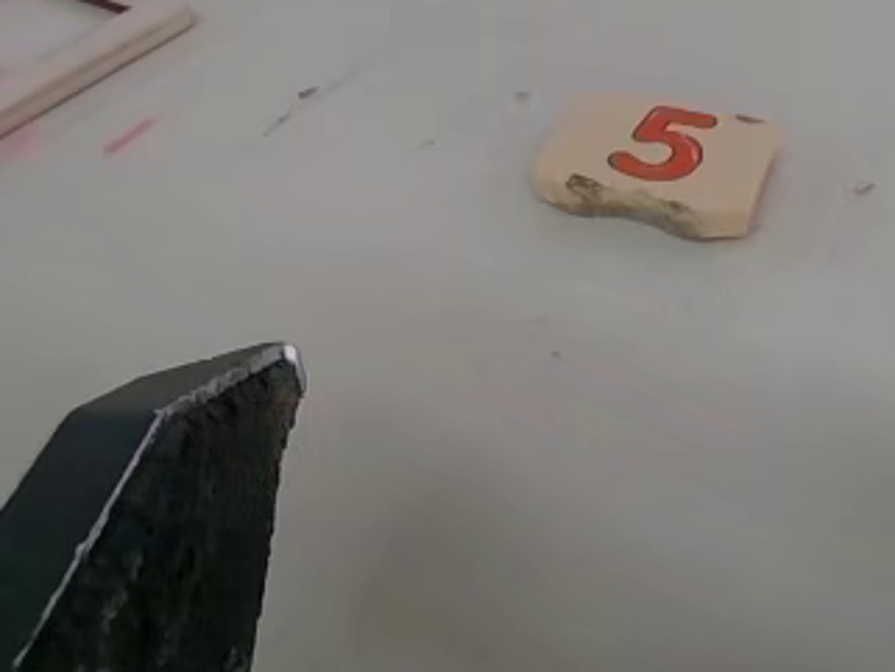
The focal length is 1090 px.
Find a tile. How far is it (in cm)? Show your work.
Position in the image: (676, 168)
Edge pixels: (542, 150), (762, 184)
Apparent size = √((762 − 542)² + (184 − 150)²) = 223 px
Physical size ≈ 3.5 cm
Distance from the camera = focal length × physical size / apparent size = 1090 × 3.5 / 223 = 17.1 cm
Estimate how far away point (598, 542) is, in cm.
12.2
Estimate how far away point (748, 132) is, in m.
0.178
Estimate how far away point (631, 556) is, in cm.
12.1
